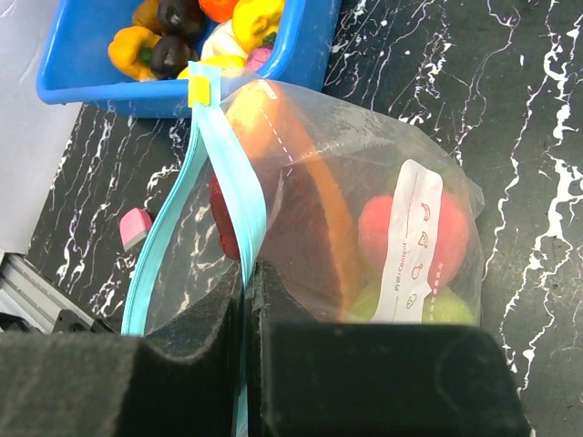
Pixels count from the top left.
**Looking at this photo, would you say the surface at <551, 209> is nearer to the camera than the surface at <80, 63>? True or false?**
True.

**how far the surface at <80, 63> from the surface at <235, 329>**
My estimate is 22.2 inches.

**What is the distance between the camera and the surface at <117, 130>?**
Estimated at 23.8 inches.

